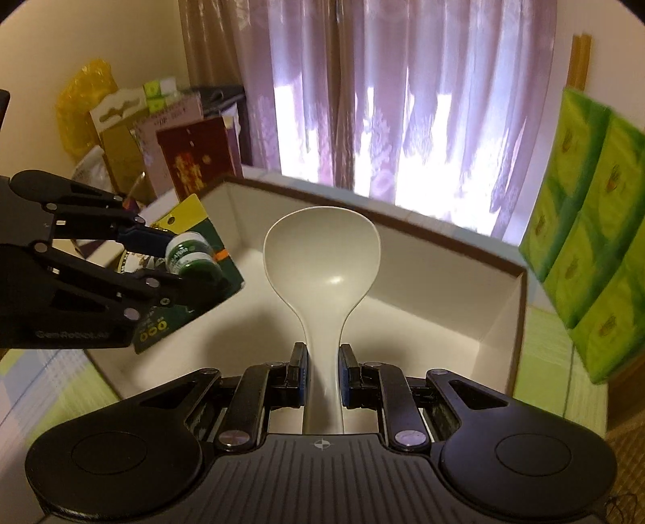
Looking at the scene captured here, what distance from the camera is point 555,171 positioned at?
0.28 metres

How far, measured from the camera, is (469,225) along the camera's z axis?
1303 mm

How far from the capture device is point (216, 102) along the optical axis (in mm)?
1182

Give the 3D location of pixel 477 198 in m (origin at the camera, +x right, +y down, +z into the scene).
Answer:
(0.702, -0.359, 1.194)

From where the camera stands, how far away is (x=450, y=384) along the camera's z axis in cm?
8.1

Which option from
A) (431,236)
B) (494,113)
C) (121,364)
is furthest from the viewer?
(494,113)

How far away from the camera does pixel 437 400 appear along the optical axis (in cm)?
7.5

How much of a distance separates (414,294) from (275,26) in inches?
55.18

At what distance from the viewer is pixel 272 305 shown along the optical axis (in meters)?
0.34

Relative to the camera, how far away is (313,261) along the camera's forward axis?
6.67 inches

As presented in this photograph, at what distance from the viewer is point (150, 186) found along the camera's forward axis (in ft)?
3.34

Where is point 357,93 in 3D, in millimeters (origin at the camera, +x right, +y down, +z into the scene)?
(150, -784, 1095)

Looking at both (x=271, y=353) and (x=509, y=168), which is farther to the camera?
(x=509, y=168)

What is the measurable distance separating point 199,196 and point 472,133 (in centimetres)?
113.2

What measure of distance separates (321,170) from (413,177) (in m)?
0.47

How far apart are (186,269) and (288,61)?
1.38 metres

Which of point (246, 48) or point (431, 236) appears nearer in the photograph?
point (431, 236)

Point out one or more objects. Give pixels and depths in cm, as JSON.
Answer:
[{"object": "glossy white plastic ladle-shaped spoon", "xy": [323, 258], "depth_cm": 17.0}]
